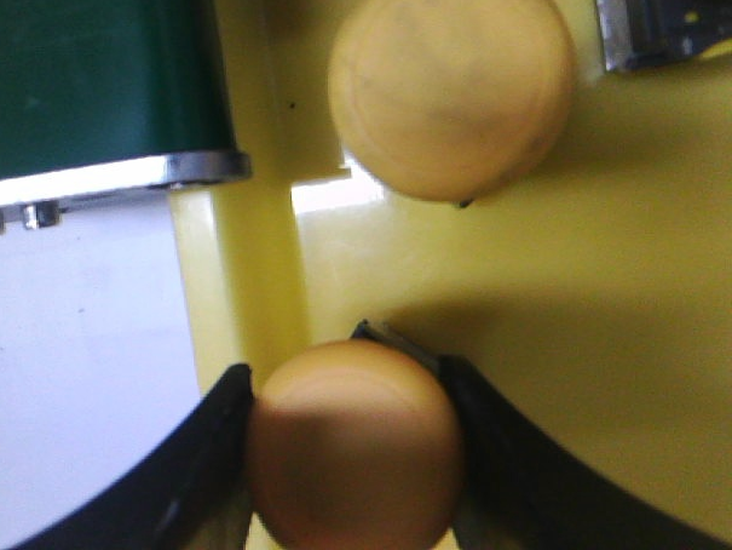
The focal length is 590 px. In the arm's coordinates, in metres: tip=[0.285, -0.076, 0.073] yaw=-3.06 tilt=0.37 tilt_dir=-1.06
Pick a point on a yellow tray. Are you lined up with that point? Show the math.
Yellow tray: pixel (582, 282)
Spot straight below the gripper: (356, 409)
Offset right in the picture ≈ 0.055 m
Offset up in the picture ≈ 0.019 m
Picture right, in the arm's axes = (cos(yaw), sin(yaw)) = (cos(-3.06), sin(-3.06)) = (-0.997, -0.082)
Picture up, in the arm's axes = (-sin(yaw), cos(yaw)) = (0.082, -0.997)
Move = offset right × picture right + offset up × picture up = 0.055 × (-0.997, -0.082) + 0.019 × (0.082, -0.997) = (-0.053, -0.023) m
New position = tip + move = (0.285, -0.076) + (-0.053, -0.023) = (0.232, -0.099) m
Distance to move = √((-0.053)² + (-0.023)²) = 0.058 m
Lined up (within 0.02 m)? 0.058 ≥ 0.02, so no
